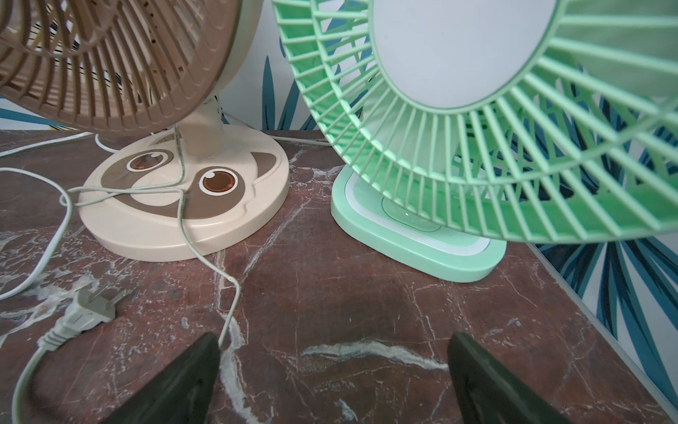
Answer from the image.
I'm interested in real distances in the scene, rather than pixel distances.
Going straight from the spot at pixel (120,262) to the spot at pixel (328,276) covers 7.6 inches.
The photo places the spot at pixel (432,269) at a depth of 8.9 inches.
Between the spot at pixel (460,133) and the spot at pixel (446,205), the distance is 1.8 inches.
For the spot at pixel (151,396) versus the spot at pixel (328,276), the deeper object is the spot at pixel (328,276).
From where the picture was taken, the spot at pixel (551,120) is about 3.6 inches away.
From the look of it, the spot at pixel (446,205) is 5.5 inches from the camera.
Of the spot at pixel (120,262) and the spot at pixel (460,133), the camera is closer to the spot at pixel (460,133).
